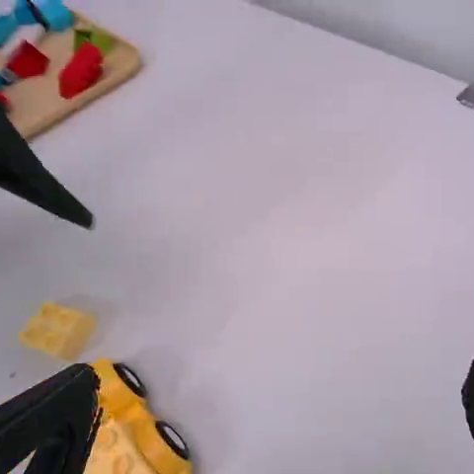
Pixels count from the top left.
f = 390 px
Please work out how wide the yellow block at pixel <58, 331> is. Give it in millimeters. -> 40
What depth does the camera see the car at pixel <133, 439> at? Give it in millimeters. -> 200
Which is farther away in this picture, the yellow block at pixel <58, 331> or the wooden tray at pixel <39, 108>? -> wooden tray
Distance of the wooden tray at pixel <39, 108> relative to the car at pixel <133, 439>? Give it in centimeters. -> 40.7
